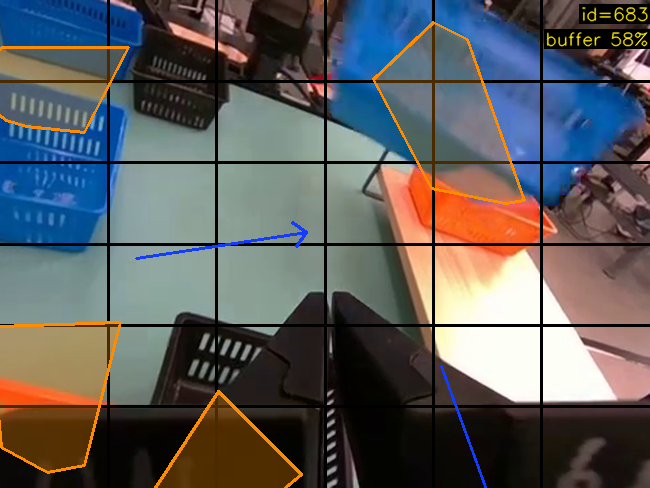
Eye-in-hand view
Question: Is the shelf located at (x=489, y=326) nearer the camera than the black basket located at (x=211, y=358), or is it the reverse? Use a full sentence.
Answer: Of the shelf located at (x=489, y=326) and the black basket located at (x=211, y=358), the shallower in depth is the black basket.

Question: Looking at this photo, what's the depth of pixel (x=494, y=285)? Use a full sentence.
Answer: The photo places pixel (x=494, y=285) at a depth of 46.8 cm.

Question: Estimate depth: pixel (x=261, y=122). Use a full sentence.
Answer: Pixel (x=261, y=122) has a depth from the camera of 60.1 cm.

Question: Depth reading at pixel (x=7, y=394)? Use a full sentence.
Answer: The distance between the lens and pixel (x=7, y=394) is 18.5 cm.

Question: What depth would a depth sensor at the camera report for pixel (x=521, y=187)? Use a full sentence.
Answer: Along the camera's viewing axis, pixel (x=521, y=187) is 23.8 cm out.

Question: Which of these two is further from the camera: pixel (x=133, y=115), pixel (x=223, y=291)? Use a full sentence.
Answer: Between pixel (x=133, y=115) and pixel (x=223, y=291), the more distant from the lens is pixel (x=133, y=115).

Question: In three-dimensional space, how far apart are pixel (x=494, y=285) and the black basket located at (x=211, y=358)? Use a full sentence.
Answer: A string stretched from pixel (x=494, y=285) to the black basket located at (x=211, y=358) would measure 31.2 cm.

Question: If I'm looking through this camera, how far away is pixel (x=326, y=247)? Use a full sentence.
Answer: The distance between the camera and pixel (x=326, y=247) comes out to 46.1 cm.

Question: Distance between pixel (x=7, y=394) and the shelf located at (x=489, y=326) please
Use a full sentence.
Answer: Pixel (x=7, y=394) and the shelf located at (x=489, y=326) are 36.2 cm apart.

